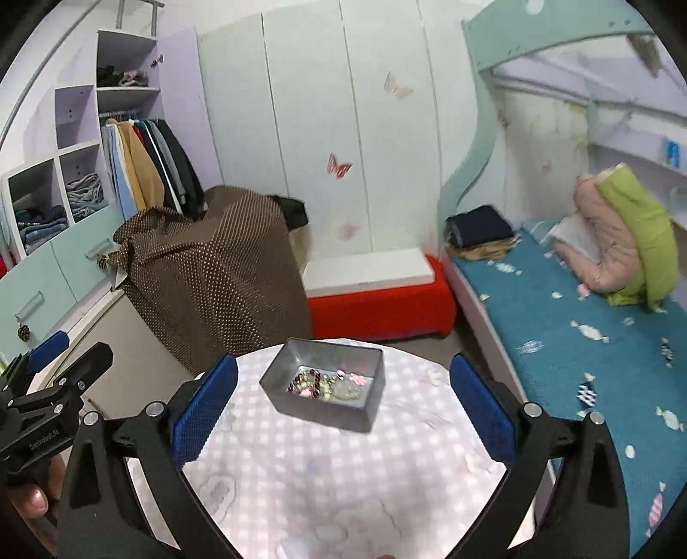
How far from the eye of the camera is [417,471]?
0.237m

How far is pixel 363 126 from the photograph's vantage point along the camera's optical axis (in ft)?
3.687

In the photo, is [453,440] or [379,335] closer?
[453,440]

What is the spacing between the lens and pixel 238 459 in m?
0.275

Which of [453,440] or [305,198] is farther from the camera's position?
[305,198]

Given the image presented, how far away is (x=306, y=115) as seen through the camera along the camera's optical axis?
3.609ft

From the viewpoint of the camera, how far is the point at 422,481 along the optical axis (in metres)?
0.223

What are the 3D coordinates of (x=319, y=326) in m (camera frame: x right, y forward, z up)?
(-0.117, 1.272, -0.226)

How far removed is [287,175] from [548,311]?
1316 mm

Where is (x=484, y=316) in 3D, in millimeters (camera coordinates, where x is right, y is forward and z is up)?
(509, 859, -133)

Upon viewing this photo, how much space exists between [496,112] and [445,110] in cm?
29.2

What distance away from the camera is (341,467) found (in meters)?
0.258

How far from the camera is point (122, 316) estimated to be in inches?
26.84

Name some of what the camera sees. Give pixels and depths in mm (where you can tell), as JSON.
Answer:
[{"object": "grey metal tin", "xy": [331, 409], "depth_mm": 281}, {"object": "round table", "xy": [322, 482], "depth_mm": 243}, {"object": "bunk bed", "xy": [580, 327]}]

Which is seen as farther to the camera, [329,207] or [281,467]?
[329,207]

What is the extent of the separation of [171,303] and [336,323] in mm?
754

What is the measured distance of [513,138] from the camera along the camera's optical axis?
3.469ft

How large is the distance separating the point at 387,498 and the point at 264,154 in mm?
1389
